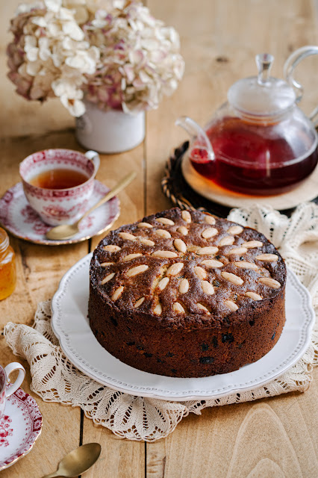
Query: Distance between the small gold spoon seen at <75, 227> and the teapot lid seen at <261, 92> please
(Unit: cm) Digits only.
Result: 27
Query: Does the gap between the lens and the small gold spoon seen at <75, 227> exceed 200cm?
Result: no
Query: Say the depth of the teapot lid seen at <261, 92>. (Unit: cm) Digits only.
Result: 108
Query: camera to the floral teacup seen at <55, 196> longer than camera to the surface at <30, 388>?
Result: yes
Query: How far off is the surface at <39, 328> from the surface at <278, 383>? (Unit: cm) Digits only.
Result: 25
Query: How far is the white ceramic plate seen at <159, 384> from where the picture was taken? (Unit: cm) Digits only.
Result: 87
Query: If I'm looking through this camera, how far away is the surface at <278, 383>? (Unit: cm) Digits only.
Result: 89
